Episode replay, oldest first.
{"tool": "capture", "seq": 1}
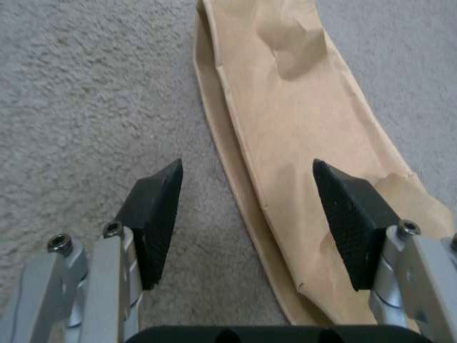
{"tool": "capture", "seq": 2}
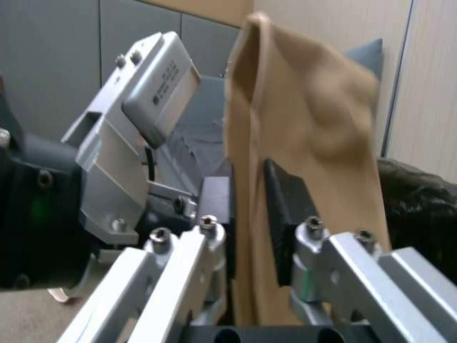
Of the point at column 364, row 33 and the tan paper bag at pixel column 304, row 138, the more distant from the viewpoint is the point at column 364, row 33.
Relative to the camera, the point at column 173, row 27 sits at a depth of 58.8 inches.
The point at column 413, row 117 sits 34.9 inches from the camera.
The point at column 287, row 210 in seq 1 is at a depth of 6.1 inches.
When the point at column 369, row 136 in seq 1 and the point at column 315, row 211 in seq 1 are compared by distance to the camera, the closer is the point at column 315, row 211 in seq 1.
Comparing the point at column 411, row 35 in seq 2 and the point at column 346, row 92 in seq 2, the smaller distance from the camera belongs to the point at column 346, row 92 in seq 2.
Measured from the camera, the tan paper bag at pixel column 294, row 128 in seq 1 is 6.8 inches away.
